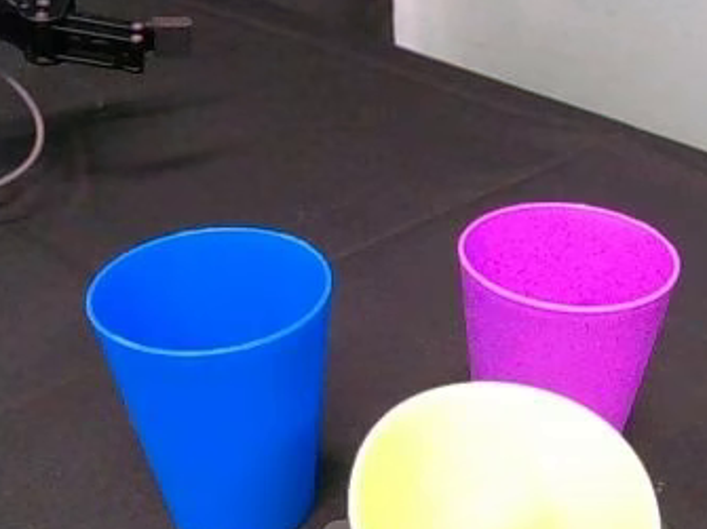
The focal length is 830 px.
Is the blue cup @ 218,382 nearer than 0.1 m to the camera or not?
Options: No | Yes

No

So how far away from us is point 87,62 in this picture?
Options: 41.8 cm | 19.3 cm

41.8 cm

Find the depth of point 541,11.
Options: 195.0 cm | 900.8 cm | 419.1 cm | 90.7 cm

90.7 cm

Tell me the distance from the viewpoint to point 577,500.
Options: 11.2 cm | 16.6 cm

16.6 cm

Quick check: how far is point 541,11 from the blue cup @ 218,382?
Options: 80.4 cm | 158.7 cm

80.4 cm

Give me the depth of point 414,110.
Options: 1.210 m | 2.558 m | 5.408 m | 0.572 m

0.572 m

